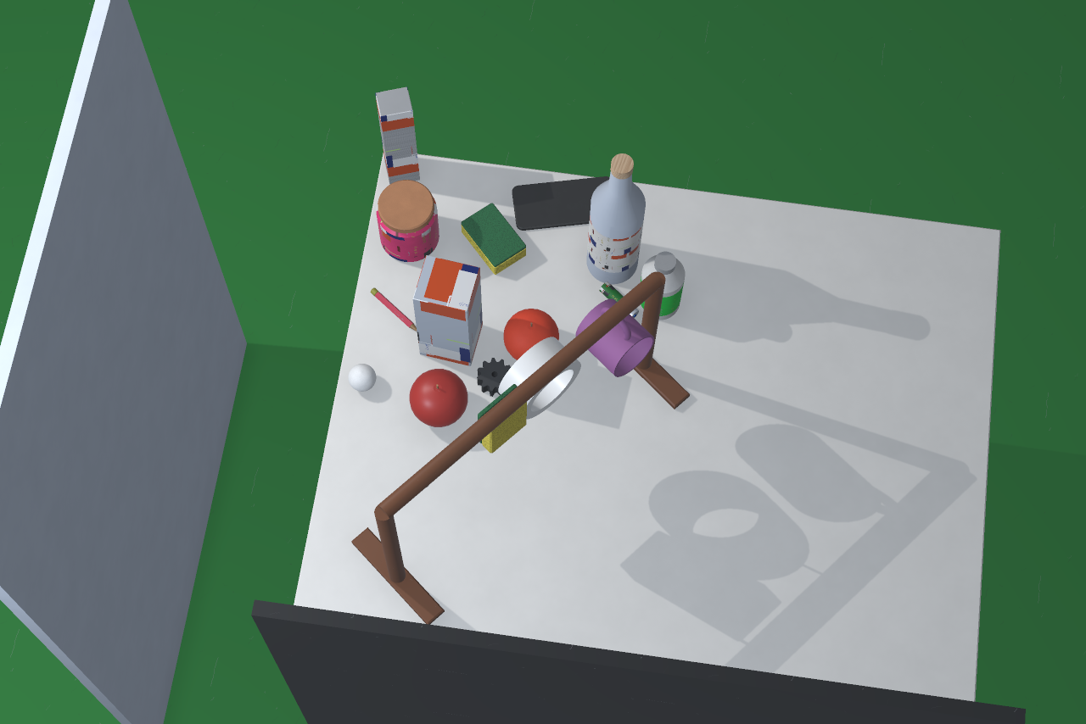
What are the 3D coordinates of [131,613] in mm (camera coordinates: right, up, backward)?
(-669, -409, -3045)

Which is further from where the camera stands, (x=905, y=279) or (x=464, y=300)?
(x=905, y=279)

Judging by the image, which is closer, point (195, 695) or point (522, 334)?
point (522, 334)

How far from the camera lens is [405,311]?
273.3 cm

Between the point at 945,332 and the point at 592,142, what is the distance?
1295 millimetres

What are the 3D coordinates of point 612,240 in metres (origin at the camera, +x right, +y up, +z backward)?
(0.098, 0.170, -2.618)

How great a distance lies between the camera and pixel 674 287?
2644 mm

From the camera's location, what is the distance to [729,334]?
107.27 inches

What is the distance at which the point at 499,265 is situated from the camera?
2735 mm

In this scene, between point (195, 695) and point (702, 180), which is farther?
point (702, 180)

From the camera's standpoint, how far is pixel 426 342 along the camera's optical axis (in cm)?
265.7

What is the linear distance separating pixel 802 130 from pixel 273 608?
1.951 metres

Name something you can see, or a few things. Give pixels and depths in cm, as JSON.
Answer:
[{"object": "box", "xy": [398, 135], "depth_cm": 267.8}, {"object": "mug", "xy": [618, 342], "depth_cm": 245.0}]

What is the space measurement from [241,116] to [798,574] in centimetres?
180.2

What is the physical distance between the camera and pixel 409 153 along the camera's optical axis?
8.963 ft

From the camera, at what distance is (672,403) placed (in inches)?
105.14

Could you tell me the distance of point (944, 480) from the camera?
104.05 inches

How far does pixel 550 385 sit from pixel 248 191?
1492 millimetres
